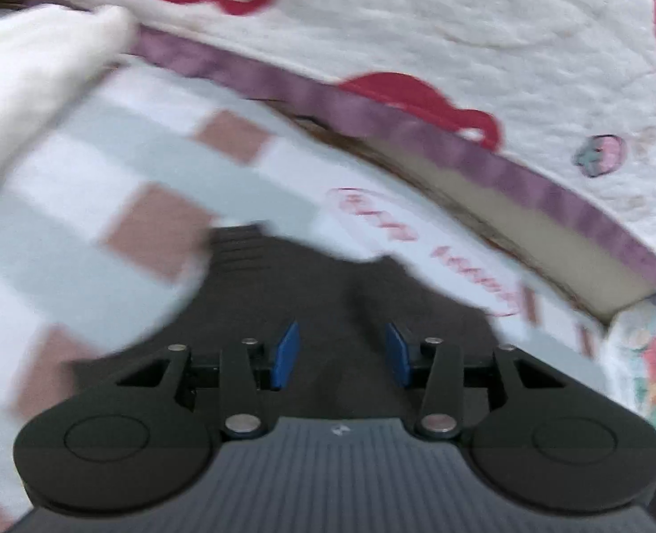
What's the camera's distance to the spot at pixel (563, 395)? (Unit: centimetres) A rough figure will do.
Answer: 6 centimetres.
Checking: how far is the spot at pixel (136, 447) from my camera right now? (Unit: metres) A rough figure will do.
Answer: 0.05 metres.
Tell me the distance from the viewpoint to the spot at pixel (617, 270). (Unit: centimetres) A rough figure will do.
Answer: 38 centimetres.
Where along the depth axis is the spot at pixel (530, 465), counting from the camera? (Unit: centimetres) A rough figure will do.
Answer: 5 centimetres.
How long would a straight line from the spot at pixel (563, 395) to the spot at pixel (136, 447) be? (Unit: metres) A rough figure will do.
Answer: 0.09 metres.
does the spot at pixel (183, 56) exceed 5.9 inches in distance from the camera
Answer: Yes.
